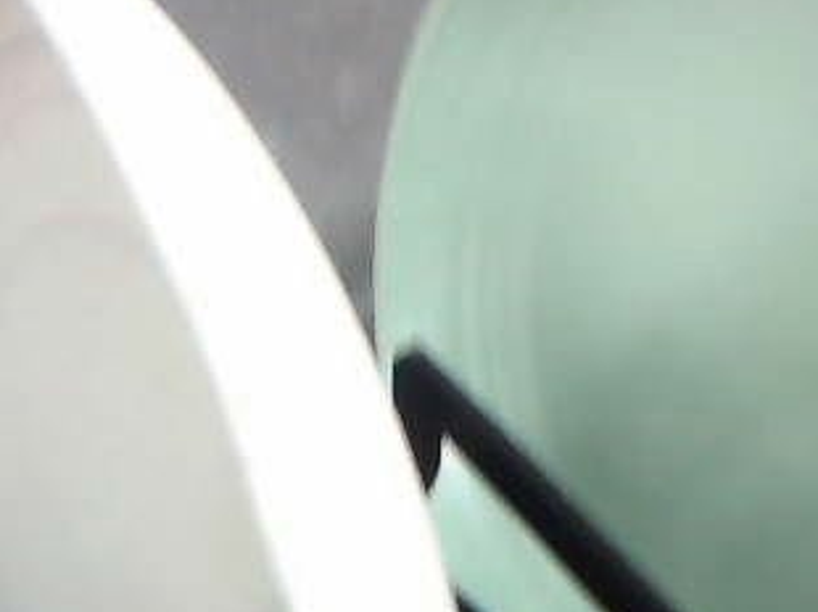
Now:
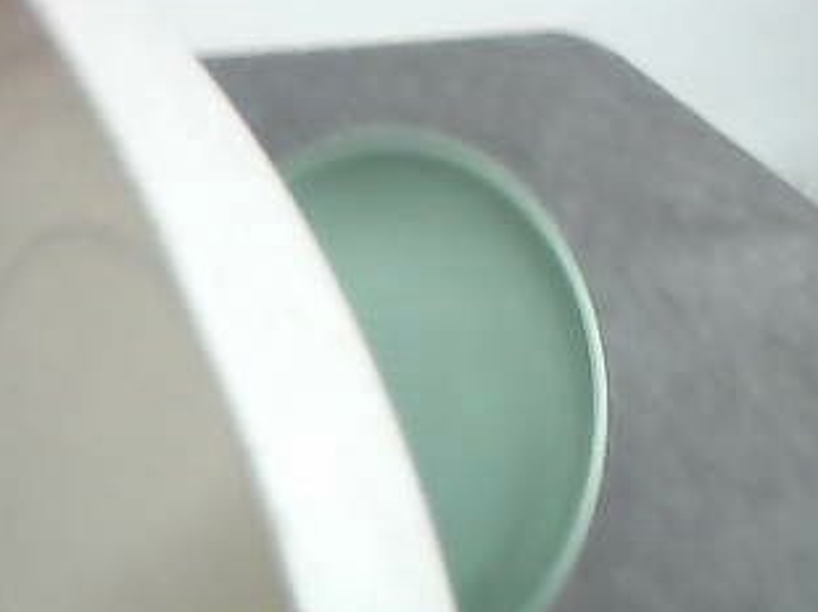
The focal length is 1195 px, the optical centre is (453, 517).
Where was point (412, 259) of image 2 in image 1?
[767, 16]
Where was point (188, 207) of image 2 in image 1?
moved
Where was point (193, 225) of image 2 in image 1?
moved
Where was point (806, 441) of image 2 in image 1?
out of view
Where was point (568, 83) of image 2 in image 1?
out of view
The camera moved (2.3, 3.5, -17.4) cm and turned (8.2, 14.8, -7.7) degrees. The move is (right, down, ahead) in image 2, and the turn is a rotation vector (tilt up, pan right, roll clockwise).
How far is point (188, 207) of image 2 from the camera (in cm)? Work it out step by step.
Same point in image 1: it moved, so can't triangulate
Depth by eye ≈ 8.9 cm
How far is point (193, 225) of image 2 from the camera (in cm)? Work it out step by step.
Same point in image 1: it moved, so can't triangulate
Depth by eye ≈ 8.8 cm
